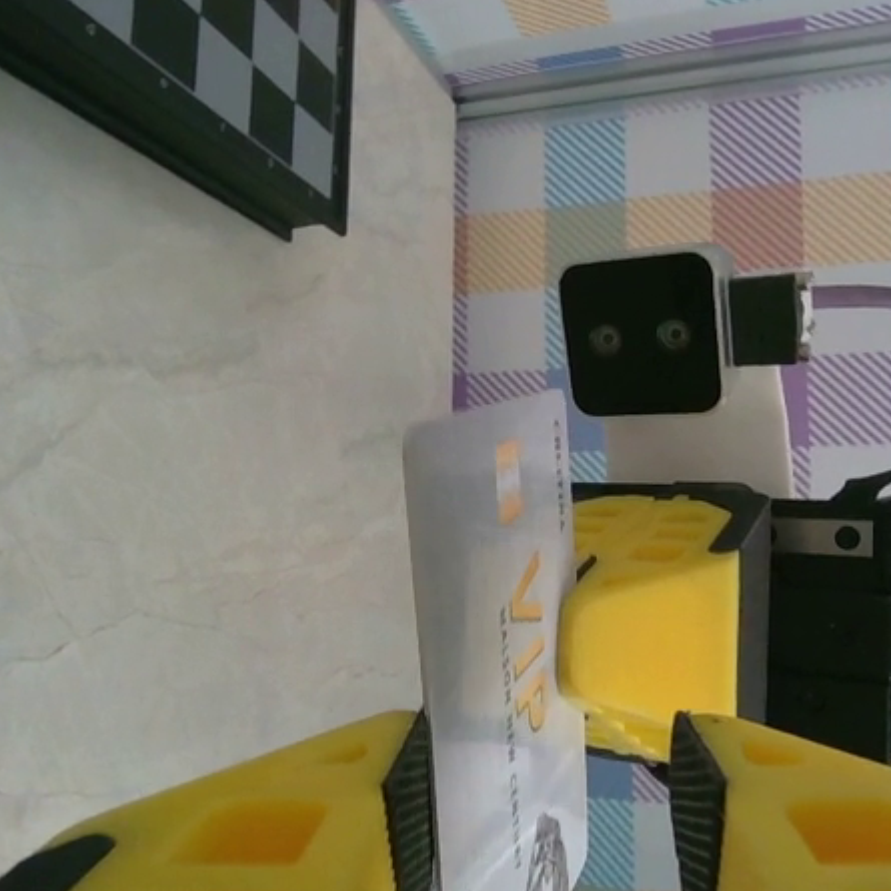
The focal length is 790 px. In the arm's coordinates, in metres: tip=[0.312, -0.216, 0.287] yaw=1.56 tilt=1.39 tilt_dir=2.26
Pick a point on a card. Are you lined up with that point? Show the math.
Card: at (497, 613)
Going straight down, the gripper lands at: (478, 750)
Gap right in the picture ≈ 0.002 m
Gap up in the picture ≈ 0.017 m
Picture right, in the arm's axes = (cos(yaw), sin(yaw)) = (cos(1.56), sin(1.56)) = (0.011, 1.000)
Picture up, in the arm's axes = (-sin(yaw), cos(yaw)) = (-1.000, 0.011)
Move = gap right × picture right + gap up × picture up = 0.002 × (0.011, 1.000) + 0.017 × (-1.000, 0.011) = (-0.017, 0.002) m
New position = tip + move = (0.312, -0.216) + (-0.017, 0.002) = (0.295, -0.214) m
Distance to move = √((-0.017)² + 0.002²) = 0.017 m
Lined up (within 0.02 m)? 0.017 < 0.02, so yes
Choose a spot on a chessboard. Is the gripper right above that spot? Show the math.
Chessboard: at (183, 75)
Going straight down, the gripper lands at: (478, 750)
Gap right in the picture ≈ 0.163 m, after correcting for the viewing angle (in raw pixels, the point is left of the landing spot)
Gap up in the picture ≈ 0.267 m
Picture right, in the arm's axes = (cos(yaw), sin(yaw)) = (cos(1.56), sin(1.56)) = (0.011, 1.000)
Picture up, in the arm's axes = (-sin(yaw), cos(yaw)) = (-1.000, 0.011)
Move = gap right × picture right + gap up × picture up = 0.163 × (0.011, 1.000) + 0.267 × (-1.000, 0.011) = (-0.265, 0.166) m
New position = tip + move = (0.312, -0.216) + (-0.265, 0.166) = (0.047, -0.050) m
Distance to move = √((-0.265)² + 0.166²) = 0.313 m
Lined up (within 0.02 m)? 0.313 ≥ 0.02, so no
